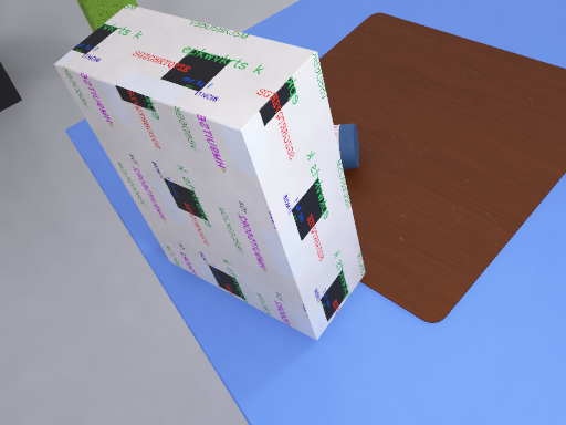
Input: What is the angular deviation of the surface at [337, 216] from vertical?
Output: 0 deg
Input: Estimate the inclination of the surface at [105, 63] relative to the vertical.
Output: 90 deg
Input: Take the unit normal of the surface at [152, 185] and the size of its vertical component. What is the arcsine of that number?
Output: 0 deg
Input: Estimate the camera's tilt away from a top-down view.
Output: 43 deg
